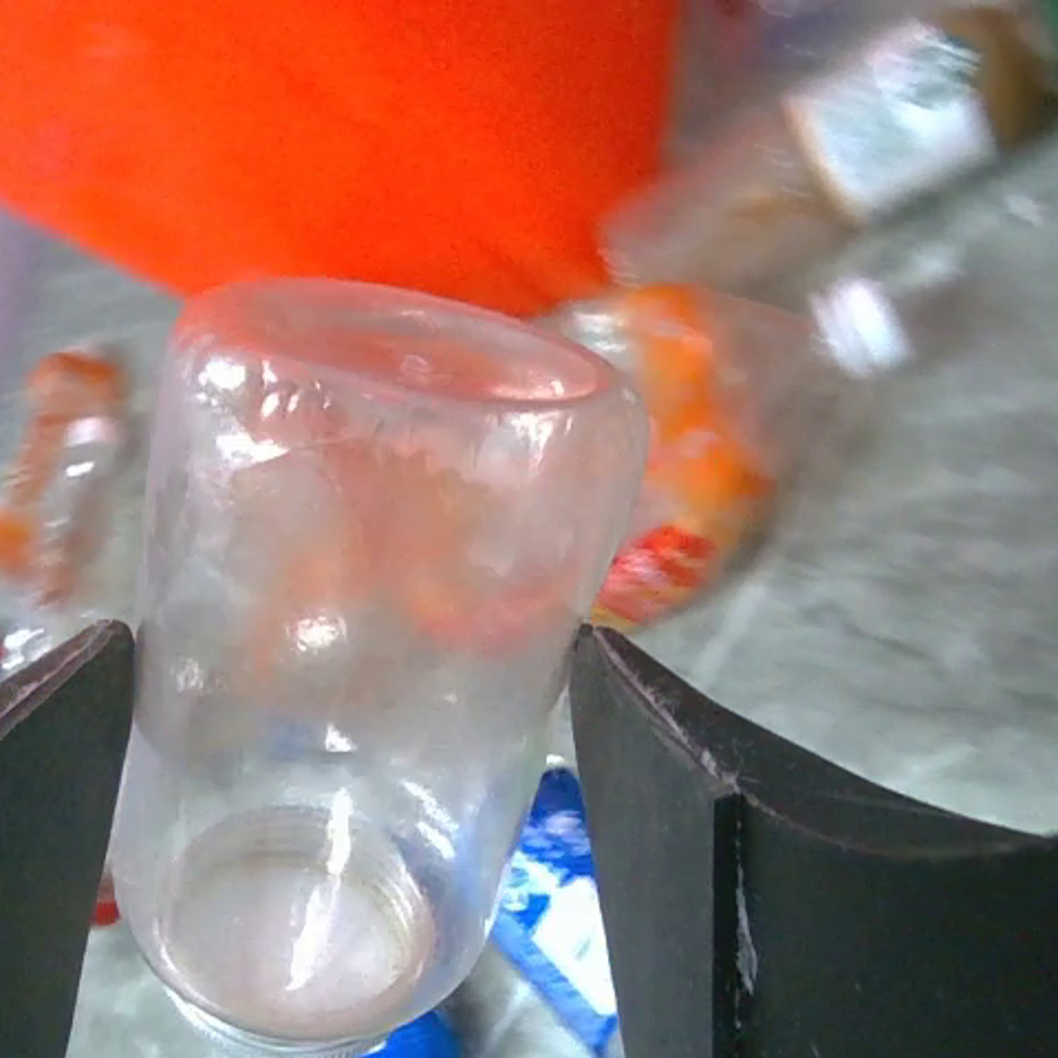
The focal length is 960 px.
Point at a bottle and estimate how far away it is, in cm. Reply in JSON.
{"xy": [959, 82], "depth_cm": 30.5}
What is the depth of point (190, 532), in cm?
12.3
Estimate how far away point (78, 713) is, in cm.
12.0
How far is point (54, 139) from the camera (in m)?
0.372
